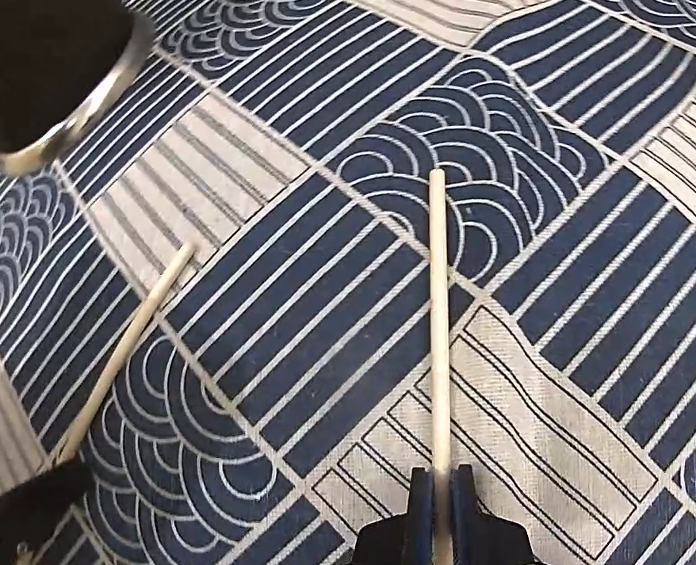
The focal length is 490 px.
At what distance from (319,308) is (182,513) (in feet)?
0.281

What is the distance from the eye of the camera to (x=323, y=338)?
0.522ft

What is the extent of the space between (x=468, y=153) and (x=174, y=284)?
0.120m

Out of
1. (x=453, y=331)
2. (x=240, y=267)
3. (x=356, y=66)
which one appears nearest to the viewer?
(x=453, y=331)

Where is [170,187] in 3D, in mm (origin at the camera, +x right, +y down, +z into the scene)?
(-77, -43, 199)

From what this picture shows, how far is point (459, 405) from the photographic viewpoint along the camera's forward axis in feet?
0.466

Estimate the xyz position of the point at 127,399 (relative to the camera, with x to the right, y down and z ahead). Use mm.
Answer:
(-85, 40, 169)

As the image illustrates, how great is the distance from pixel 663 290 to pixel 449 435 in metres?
0.088

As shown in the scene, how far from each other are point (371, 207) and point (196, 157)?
0.085 m

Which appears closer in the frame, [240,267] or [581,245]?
[581,245]

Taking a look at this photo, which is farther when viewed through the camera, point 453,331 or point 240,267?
point 240,267

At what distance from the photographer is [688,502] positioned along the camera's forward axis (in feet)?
0.373

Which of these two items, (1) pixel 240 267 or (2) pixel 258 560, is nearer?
(2) pixel 258 560

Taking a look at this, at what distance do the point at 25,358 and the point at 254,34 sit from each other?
189 millimetres

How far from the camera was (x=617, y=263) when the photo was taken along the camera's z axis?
0.481ft

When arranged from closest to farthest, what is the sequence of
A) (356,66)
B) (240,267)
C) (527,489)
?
(527,489) < (240,267) < (356,66)

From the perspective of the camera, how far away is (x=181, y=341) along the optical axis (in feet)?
0.563

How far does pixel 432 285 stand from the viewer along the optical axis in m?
0.156

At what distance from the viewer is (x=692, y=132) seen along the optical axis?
158mm

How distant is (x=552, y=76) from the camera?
18.0 centimetres

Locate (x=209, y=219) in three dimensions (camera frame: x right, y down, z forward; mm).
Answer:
(-55, -26, 188)

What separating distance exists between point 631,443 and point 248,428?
124mm

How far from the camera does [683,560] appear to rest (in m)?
0.107
